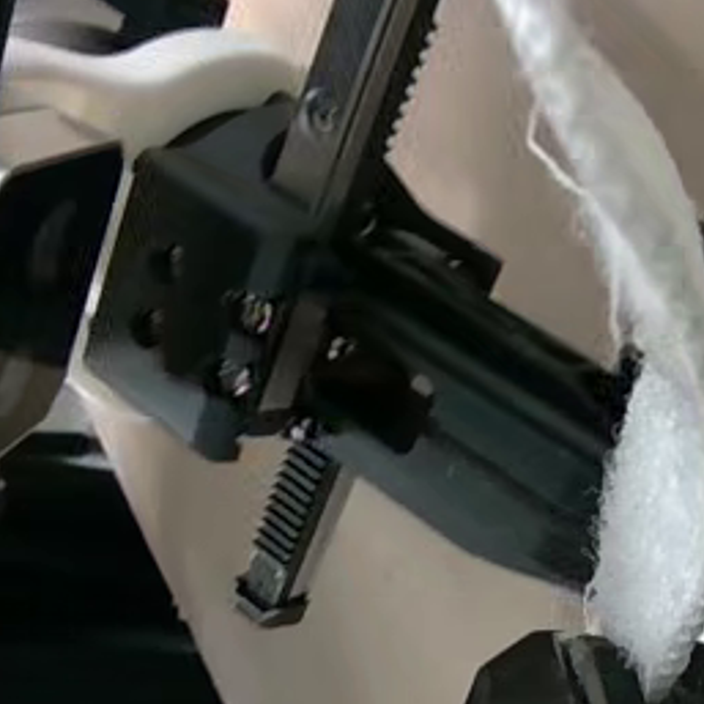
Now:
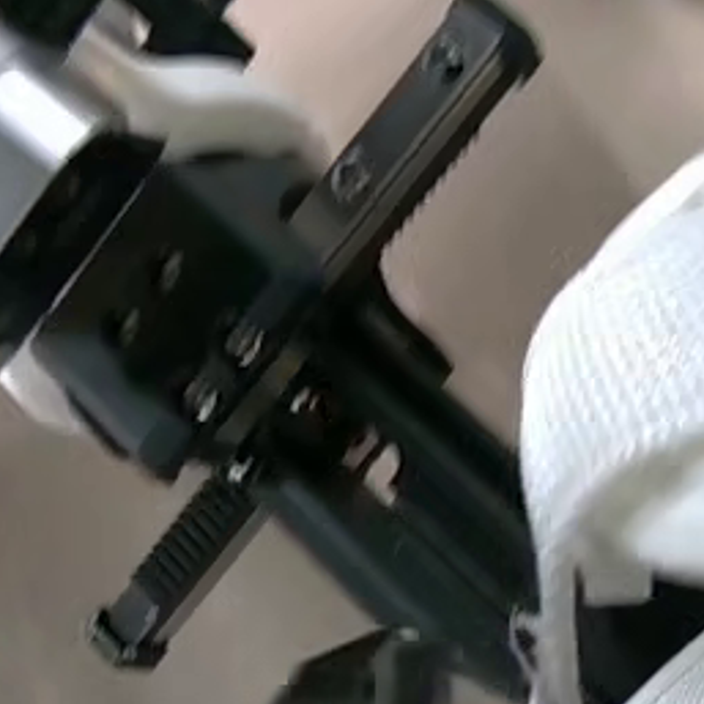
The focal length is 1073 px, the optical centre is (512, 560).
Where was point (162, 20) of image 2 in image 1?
[132, 7]
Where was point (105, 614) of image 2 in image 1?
[242, 582]
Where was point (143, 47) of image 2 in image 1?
[111, 43]
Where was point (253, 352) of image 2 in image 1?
[266, 318]
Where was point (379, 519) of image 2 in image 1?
[430, 447]
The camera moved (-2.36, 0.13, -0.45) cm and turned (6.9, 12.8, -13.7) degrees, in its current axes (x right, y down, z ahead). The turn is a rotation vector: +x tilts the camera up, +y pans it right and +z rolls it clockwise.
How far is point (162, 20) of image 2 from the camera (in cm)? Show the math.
Match in image 1: (132, 7)
Lens distortion: too large to triangulate
Estimated depth ~ 17.6 cm
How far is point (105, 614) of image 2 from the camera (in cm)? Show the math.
Match in image 1: (242, 582)
Lens distortion: small
Without the rotation = (242, 582) rotated by (-6.9, -12.8, 13.7) degrees = (-47, 618)
Disparity in x = -47 - 105 = -152 px
Pixels from centre = -47 - 512 = -559 px
Depth = (focal length * move right - pixels from centre * move ahead) / disparity = (1073 * (-2.36) - (-559) * (-0.45)) / (-152) = (-2532.28 - 251.55) / (-152) = -2783.83 / (-152) = 18.3 cm
